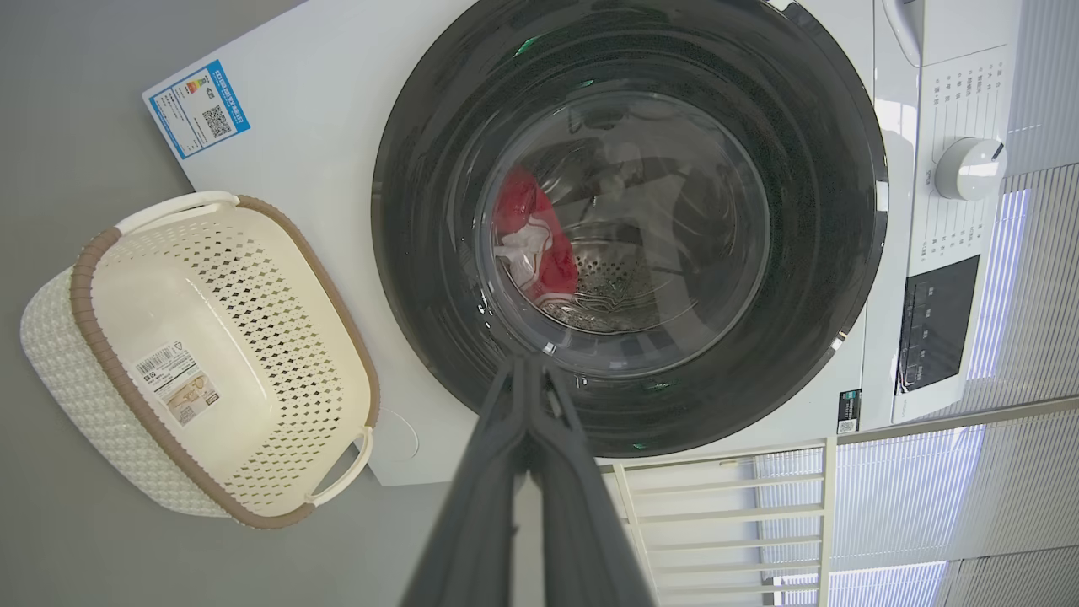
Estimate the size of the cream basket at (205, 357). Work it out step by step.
Actual size ≈ 27.5 cm
Endpoints: (115, 226), (312, 510)
Size in the image = √((312 - 115)² + (510 - 226)²) = 346 px
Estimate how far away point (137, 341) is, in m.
0.364
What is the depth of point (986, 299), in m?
0.379
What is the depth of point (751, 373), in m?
0.393
